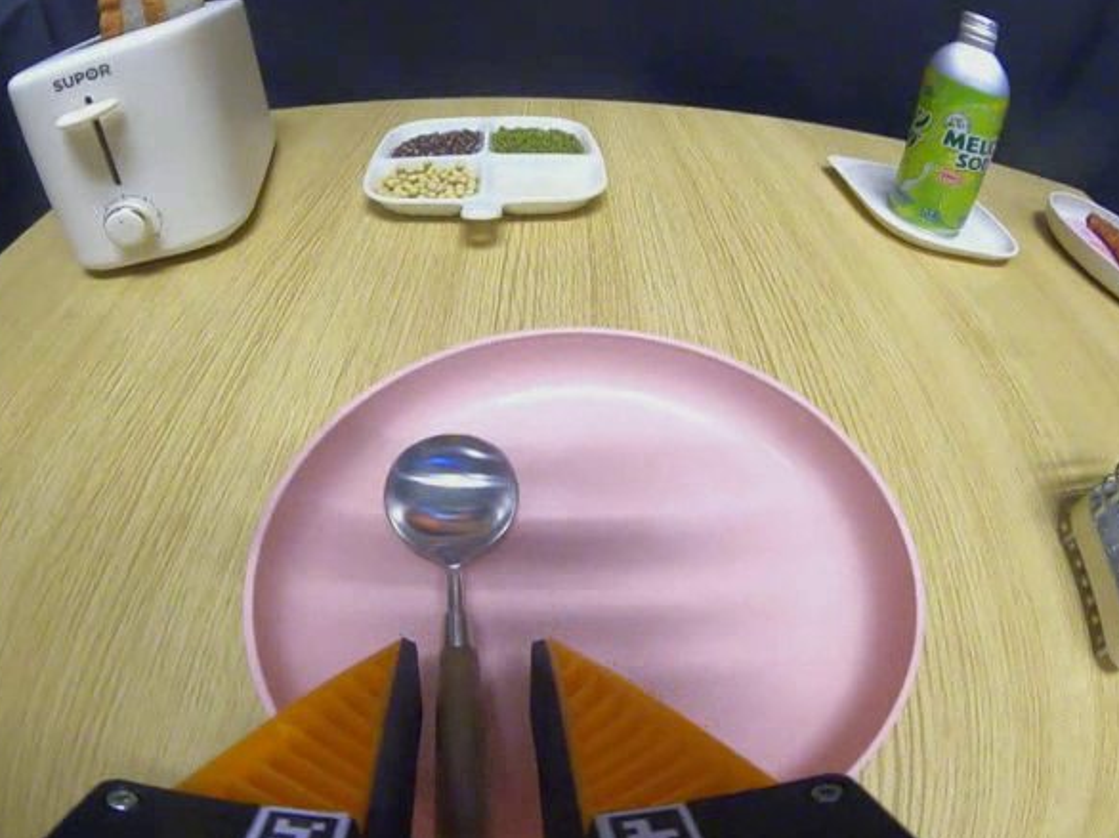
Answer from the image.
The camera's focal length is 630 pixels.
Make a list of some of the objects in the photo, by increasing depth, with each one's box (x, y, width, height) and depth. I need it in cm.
1. white divided dish: [827, 157, 193, 106]; 34.3 cm
2. white divided dish: [363, 115, 244, 105]; 37.3 cm

